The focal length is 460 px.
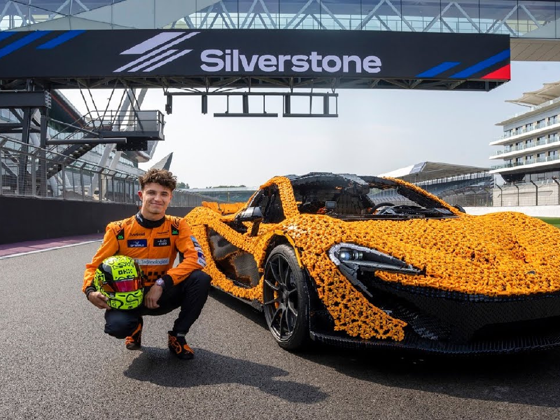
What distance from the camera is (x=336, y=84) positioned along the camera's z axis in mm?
16411

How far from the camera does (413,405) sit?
1.97 metres

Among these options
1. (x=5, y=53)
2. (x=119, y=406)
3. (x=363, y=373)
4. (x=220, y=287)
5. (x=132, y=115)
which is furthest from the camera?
(x=132, y=115)

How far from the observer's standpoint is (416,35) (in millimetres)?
15761

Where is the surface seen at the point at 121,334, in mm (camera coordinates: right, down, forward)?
(-892, 701, 2558)

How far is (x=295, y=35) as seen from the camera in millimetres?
15571

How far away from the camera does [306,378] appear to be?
2301 millimetres

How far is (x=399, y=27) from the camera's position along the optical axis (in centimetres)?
1642

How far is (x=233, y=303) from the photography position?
435 centimetres

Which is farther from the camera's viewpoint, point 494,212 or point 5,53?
point 5,53

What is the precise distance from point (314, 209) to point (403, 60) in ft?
45.7

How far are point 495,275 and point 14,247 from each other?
1002cm

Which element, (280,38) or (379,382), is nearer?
(379,382)

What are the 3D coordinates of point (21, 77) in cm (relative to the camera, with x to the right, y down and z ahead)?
(-895, -460, 1566)

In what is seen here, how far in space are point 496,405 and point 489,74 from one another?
15.9m

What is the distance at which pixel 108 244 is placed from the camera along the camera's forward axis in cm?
257

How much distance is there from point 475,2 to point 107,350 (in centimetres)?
1806

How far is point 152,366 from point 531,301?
1998 mm

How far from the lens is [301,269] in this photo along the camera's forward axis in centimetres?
259

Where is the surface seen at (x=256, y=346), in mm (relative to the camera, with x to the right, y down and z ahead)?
(-147, 869, 2907)

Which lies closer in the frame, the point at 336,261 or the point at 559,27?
the point at 336,261

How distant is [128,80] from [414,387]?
655 inches

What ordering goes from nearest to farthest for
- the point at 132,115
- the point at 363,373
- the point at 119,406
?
1. the point at 119,406
2. the point at 363,373
3. the point at 132,115
